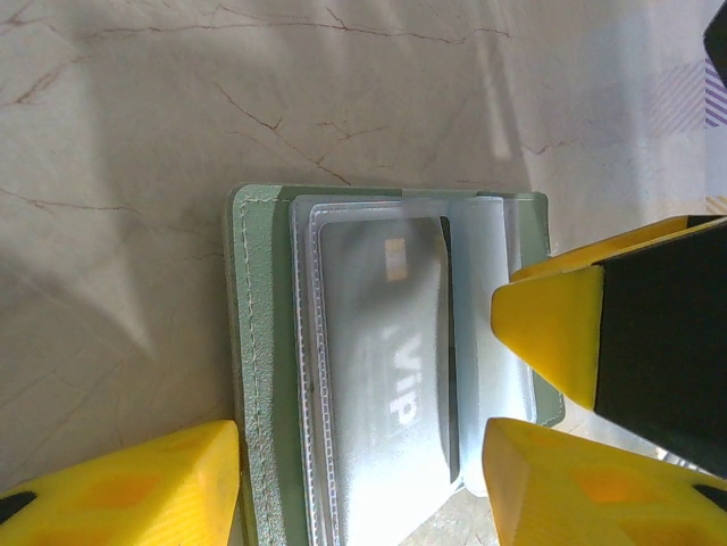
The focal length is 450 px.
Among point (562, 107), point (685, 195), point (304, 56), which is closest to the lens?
point (304, 56)

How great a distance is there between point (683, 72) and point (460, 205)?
1.471ft

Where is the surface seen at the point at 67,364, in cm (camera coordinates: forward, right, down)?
(7.7, -5.0, 1.6)

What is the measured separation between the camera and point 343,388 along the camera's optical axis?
0.350 feet

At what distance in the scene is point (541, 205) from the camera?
19.6 centimetres

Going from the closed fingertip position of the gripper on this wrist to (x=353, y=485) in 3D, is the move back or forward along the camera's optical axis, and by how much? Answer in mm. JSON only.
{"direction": "forward", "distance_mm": 17}

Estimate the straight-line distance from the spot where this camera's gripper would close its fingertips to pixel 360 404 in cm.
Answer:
1.8

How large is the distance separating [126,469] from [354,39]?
0.381ft

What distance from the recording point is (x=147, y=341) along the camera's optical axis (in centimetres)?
8.6

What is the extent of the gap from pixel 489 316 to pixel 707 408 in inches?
2.52

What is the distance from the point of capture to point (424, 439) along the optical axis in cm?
13.0

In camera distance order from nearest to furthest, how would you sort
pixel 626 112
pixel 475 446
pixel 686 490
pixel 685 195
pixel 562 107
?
pixel 686 490 < pixel 475 446 < pixel 562 107 < pixel 626 112 < pixel 685 195

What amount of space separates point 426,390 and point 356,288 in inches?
1.67

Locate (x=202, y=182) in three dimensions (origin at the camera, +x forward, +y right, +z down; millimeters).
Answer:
(94, -32, -19)

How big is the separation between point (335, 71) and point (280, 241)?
54 mm

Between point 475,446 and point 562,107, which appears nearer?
point 475,446

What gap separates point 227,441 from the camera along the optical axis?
8.4 centimetres

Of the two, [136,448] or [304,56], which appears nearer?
[136,448]

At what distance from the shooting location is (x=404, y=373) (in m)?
0.123

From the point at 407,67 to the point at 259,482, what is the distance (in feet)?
0.407

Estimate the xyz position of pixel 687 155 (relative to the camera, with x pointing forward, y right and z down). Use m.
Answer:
(0.449, 0.337, -0.121)

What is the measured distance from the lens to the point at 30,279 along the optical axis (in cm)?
7.3

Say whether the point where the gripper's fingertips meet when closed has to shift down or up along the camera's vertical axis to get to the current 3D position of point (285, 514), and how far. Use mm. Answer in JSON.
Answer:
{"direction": "down", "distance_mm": 19}

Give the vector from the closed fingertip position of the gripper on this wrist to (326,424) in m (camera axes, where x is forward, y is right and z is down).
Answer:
(0.011, -0.008, 0.000)

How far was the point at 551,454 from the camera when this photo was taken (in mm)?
72

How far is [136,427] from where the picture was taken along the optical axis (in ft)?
0.278

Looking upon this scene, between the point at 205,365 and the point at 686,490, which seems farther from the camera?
the point at 205,365
